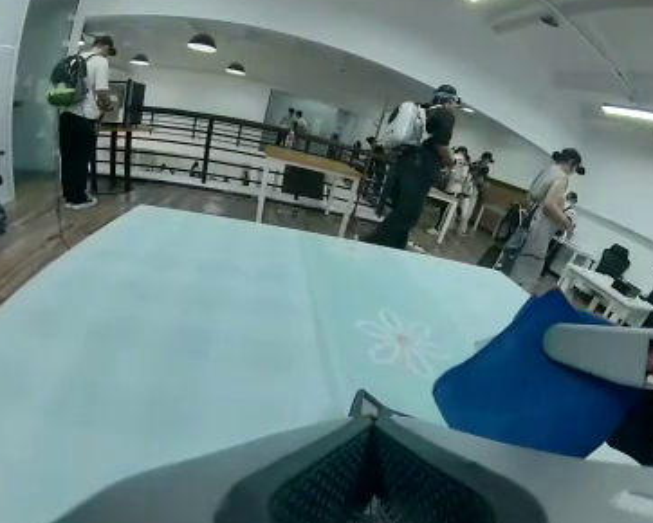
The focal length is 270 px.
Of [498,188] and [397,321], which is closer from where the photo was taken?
[397,321]

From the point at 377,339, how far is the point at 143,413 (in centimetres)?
30.6

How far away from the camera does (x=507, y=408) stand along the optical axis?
153 millimetres

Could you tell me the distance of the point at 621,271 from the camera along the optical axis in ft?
9.329

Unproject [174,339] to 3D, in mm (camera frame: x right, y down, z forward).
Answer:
(-183, 89, 302)

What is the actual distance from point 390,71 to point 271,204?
2.405 m

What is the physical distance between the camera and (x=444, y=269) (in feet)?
2.444

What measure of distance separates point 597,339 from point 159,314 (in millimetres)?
440

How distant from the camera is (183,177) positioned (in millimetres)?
3565

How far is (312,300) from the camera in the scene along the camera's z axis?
449 millimetres

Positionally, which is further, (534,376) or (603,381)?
(534,376)

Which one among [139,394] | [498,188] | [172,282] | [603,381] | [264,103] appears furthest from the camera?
[264,103]

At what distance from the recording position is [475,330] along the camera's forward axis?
1.542ft

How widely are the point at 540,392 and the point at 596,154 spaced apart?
6.075 m

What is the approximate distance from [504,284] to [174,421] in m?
0.936

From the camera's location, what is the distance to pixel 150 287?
37.7cm

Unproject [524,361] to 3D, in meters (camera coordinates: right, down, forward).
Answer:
(0.145, 0.074, 0.160)

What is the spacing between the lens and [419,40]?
300.7 cm

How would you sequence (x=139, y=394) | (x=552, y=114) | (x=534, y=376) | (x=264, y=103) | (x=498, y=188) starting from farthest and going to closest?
(x=264, y=103) > (x=498, y=188) > (x=552, y=114) > (x=139, y=394) > (x=534, y=376)

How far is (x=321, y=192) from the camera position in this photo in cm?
418.8

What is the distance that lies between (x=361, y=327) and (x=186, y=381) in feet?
0.833

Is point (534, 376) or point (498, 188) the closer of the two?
point (534, 376)

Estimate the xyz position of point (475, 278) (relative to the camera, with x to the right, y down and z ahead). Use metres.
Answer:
(0.451, 0.048, 0.748)
